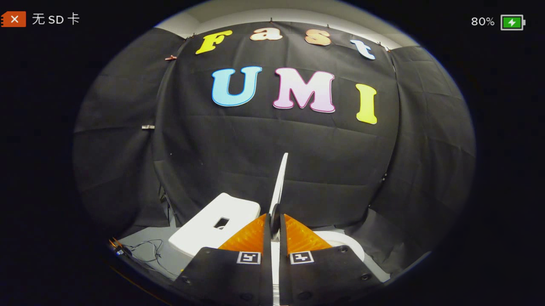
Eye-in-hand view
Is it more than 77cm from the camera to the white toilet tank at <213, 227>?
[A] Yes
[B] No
[B] No
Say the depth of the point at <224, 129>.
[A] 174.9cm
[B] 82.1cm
[B] 82.1cm
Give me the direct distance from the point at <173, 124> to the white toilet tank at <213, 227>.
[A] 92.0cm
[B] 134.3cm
[A] 92.0cm
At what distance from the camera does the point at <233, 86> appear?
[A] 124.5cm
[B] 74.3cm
[B] 74.3cm
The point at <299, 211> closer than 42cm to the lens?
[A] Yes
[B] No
[B] No
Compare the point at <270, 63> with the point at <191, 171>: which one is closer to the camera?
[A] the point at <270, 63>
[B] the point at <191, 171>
[A] the point at <270, 63>
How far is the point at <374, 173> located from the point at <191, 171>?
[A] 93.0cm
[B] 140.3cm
[B] 140.3cm
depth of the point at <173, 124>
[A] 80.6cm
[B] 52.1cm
[A] 80.6cm
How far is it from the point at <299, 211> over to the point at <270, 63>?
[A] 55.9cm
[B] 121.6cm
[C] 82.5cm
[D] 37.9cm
[B] 121.6cm
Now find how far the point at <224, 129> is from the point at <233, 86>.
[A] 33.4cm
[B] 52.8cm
[A] 33.4cm
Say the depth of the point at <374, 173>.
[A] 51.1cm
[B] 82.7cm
[B] 82.7cm
